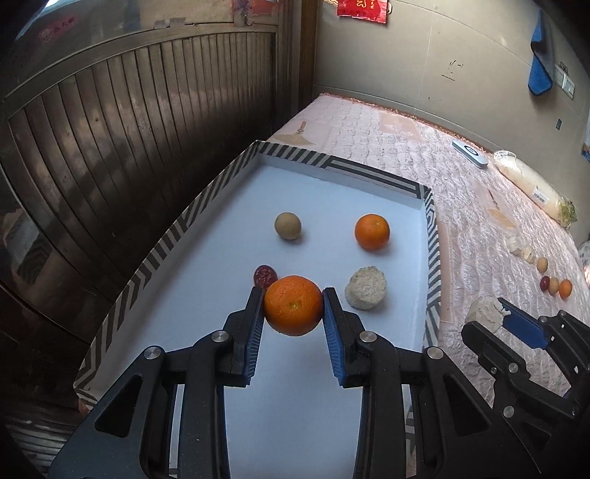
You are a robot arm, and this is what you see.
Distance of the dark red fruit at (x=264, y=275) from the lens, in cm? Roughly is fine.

17 cm

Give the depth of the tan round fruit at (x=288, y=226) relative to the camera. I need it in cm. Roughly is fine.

20 cm

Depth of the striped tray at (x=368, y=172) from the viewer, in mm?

245 mm

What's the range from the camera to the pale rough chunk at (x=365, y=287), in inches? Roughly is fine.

7 in

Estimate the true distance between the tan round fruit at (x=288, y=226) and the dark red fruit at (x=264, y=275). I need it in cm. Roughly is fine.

5 cm

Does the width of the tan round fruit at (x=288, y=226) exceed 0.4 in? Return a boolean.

True

